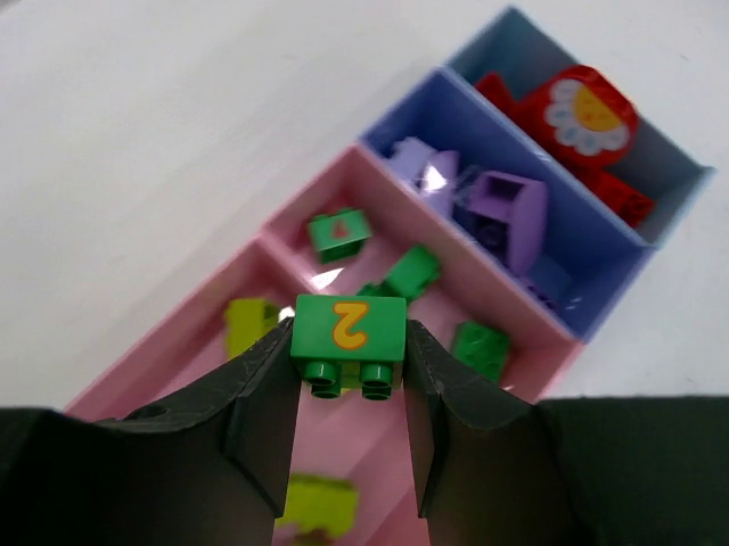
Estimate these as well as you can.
From the camera, how far is the green brick located at column 337, row 236?
(A) 26.8 centimeters
(B) 261.1 centimeters
(C) 122.3 centimeters
(D) 57.3 centimeters
-> A
Width of the green brick located at column 337, row 236 please.
(A) 3.6 centimeters
(B) 7.4 centimeters
-> A
